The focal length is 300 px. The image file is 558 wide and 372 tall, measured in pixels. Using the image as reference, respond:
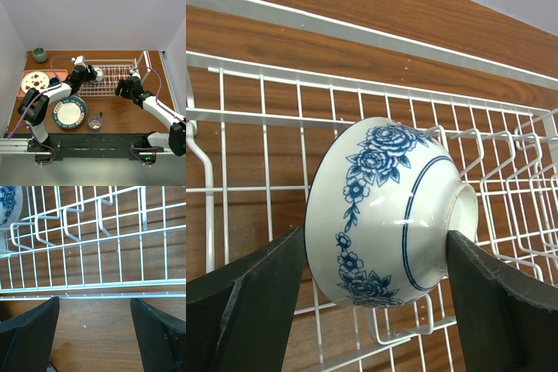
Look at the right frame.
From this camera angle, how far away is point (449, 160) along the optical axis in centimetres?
15.8

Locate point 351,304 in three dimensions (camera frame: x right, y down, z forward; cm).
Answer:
(-1.0, 5.9, 15.2)

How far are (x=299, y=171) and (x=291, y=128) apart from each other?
0.040m

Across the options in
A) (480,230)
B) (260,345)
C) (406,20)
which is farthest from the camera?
(406,20)

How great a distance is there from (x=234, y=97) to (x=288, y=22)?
10.8 cm

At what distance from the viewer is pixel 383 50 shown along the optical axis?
1.134 feet

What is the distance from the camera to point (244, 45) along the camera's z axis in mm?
276

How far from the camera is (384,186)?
0.447 ft

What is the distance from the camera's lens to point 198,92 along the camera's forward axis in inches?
9.80

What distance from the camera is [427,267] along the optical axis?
13.9 cm

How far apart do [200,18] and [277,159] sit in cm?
13.5

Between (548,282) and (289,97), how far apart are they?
38.0 centimetres

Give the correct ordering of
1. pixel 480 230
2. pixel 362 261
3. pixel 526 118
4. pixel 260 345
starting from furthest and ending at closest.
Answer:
pixel 526 118
pixel 480 230
pixel 362 261
pixel 260 345

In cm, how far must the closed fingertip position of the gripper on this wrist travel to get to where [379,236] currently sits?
1.5

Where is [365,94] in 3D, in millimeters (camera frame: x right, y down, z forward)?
(-6, -94, 315)

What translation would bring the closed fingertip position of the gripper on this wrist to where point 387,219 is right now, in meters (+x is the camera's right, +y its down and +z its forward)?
(0.005, -0.011, -0.015)

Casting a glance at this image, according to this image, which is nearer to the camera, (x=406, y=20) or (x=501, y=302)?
(x=501, y=302)

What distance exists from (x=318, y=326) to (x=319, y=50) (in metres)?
0.258

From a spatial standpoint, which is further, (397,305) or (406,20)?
(406,20)

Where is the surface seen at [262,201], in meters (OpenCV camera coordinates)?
(-0.088, 0.012, 0.250)

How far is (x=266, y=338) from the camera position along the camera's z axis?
0.102m

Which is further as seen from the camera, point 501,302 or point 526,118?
point 526,118

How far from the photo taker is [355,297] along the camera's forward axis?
145 mm

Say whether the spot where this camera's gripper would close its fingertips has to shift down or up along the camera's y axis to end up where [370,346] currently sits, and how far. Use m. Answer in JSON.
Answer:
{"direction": "down", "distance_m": 0.107}

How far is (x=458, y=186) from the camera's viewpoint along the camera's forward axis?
5.93 inches

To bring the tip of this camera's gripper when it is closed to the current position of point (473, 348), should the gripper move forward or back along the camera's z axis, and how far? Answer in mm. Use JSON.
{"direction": "back", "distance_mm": 49}

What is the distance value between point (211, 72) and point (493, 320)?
27.4cm
